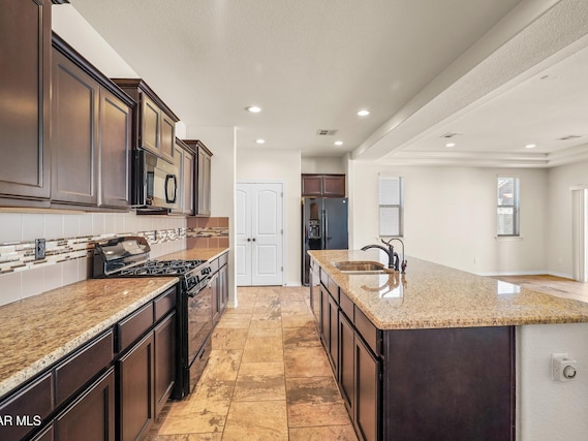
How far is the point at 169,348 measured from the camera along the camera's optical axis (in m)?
2.06

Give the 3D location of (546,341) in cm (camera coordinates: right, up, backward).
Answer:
(113, -54, -132)

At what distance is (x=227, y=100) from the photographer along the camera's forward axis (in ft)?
11.3

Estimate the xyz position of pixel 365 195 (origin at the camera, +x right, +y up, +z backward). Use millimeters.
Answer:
(1562, 541, -6536)

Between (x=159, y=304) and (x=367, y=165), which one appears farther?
(x=367, y=165)

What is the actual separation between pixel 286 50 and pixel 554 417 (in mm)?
2764

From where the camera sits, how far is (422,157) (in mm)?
6286

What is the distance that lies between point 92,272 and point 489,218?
7.44 meters

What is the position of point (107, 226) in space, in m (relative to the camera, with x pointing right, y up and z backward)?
(-1.46, -0.05, -2.41)

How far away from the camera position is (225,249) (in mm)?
4137

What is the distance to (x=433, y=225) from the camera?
6668mm

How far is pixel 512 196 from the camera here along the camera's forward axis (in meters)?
6.85

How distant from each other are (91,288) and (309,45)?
2.27 m

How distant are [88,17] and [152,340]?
2134 mm

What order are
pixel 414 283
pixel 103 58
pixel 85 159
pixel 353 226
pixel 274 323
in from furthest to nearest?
pixel 353 226 > pixel 274 323 > pixel 103 58 > pixel 414 283 > pixel 85 159

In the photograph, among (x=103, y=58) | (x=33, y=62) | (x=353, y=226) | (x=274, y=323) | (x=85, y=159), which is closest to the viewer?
(x=33, y=62)

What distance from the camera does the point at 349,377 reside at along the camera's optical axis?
185 centimetres

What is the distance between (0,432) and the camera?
79 cm

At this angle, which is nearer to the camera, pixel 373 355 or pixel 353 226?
pixel 373 355

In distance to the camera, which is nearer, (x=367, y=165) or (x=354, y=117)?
(x=354, y=117)

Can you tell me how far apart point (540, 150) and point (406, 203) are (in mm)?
2766

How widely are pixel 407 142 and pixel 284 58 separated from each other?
8.97ft

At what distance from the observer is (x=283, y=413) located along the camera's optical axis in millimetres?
2021
